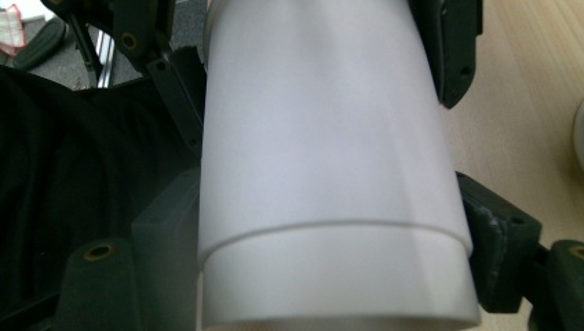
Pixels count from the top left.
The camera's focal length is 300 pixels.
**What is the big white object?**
A smooth white cylinder

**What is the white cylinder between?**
The dark gripper fingers

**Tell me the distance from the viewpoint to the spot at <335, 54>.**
2.5in

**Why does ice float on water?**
Ice is less dense than liquid water because water expands as it freezes.

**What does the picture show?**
A large white cylinder sits between dark gripper fingers, with black fabric on the left and a light wood-look surface on the right.

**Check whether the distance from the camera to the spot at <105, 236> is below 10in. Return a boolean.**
true

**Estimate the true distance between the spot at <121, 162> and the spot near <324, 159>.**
8.5in

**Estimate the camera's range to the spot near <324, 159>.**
2.2in

